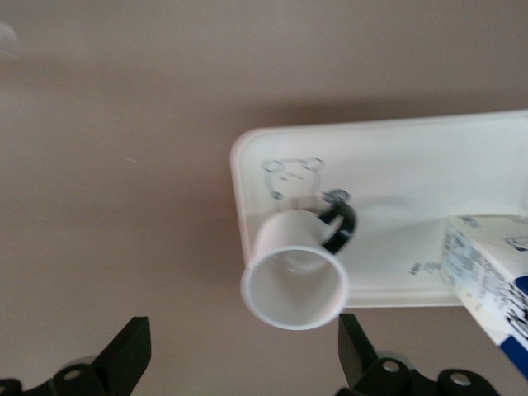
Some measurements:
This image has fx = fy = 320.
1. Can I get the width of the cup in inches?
I'd put it at 3 inches.
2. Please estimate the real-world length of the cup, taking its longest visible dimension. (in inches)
around 5 inches
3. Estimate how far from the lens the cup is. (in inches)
Its depth is about 14 inches.
